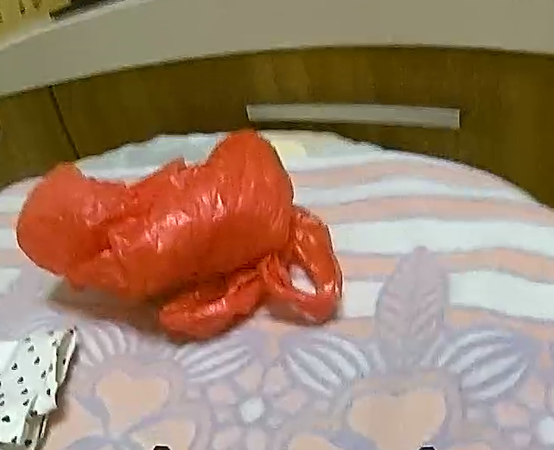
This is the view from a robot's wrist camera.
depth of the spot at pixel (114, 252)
About 18.7 centimetres.

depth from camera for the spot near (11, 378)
It's 19.1 centimetres away.

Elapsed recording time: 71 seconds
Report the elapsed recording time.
The elapsed recording time is 71 seconds.

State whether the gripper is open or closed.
Open, as far as visible

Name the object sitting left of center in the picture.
A crumpled red plastic bag

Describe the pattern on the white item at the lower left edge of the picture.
It has small black heart-like marks scattered on a white background.

